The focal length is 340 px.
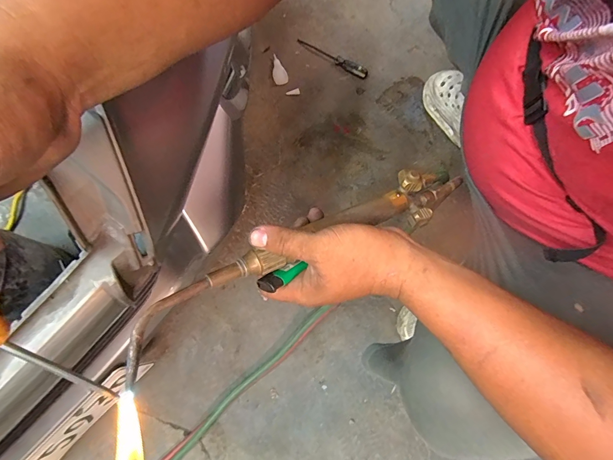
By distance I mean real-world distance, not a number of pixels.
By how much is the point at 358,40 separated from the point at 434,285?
0.811m

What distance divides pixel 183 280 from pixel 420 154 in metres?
0.593

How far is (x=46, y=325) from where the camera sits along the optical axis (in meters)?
0.329

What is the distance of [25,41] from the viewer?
153 millimetres

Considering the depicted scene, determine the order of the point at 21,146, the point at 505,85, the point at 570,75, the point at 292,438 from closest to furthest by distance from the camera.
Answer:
the point at 21,146 < the point at 570,75 < the point at 505,85 < the point at 292,438

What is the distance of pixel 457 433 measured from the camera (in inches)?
11.63

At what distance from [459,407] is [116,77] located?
0.353 metres

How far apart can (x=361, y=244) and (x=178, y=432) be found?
0.647 m

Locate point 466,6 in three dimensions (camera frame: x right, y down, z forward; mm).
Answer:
(227, -317, 486)

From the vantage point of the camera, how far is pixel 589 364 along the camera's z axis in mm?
228

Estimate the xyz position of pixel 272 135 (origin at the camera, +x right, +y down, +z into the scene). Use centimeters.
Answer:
(-8.0, -22.6, 81.9)

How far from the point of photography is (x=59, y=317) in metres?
0.330

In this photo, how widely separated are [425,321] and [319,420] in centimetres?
52.9

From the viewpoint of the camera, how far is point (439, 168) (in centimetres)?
80.4

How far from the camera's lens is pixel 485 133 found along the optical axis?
15.08 inches

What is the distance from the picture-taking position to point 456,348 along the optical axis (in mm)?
262

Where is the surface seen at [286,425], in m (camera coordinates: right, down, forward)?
(-0.041, 0.395, 0.692)

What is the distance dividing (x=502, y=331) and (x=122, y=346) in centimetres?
53.6

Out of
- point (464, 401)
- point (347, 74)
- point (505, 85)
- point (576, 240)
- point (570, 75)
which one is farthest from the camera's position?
point (347, 74)

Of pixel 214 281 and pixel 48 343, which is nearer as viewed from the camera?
pixel 214 281

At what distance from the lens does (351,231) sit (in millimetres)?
276

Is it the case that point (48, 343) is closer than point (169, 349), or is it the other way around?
point (48, 343)

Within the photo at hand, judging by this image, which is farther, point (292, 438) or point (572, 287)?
point (292, 438)
